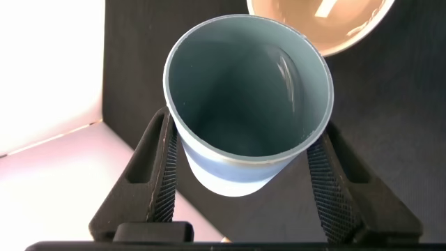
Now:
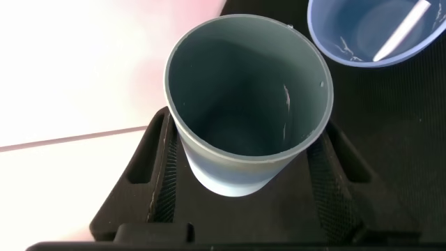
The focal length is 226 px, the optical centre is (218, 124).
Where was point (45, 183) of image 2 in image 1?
out of view
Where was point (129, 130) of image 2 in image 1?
out of view
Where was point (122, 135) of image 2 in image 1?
out of view
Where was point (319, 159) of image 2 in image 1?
on the gripper
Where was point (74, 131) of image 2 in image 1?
out of view
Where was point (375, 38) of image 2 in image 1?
out of view
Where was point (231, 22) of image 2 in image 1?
moved
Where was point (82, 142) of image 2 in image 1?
out of view
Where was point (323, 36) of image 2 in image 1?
out of view
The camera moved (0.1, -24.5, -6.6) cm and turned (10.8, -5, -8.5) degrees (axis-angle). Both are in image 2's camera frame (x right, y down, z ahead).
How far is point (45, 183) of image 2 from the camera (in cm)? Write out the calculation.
Match in image 1: out of view, so can't triangulate
Depth: about 34.7 cm
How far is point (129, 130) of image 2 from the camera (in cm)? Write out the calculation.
Match in image 1: out of view, so can't triangulate
Depth: about 37.4 cm
